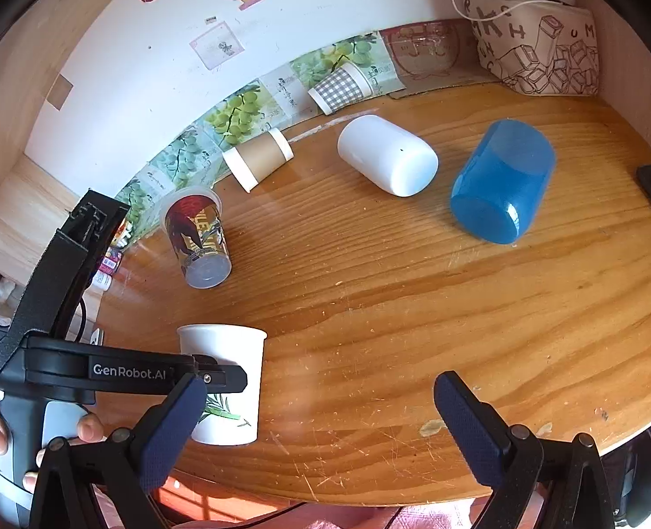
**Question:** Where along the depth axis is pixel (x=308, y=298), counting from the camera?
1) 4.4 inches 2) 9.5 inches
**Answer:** 2) 9.5 inches

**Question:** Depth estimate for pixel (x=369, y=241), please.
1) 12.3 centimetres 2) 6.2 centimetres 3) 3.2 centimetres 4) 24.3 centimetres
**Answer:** 4) 24.3 centimetres

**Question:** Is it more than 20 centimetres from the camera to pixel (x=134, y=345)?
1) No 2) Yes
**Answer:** 2) Yes

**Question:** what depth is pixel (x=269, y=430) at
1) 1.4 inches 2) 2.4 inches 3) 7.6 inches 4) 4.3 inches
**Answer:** 3) 7.6 inches

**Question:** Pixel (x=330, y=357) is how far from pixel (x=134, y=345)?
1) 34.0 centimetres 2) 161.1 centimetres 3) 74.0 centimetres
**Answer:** 1) 34.0 centimetres

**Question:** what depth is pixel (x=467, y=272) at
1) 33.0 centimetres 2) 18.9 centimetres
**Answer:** 2) 18.9 centimetres

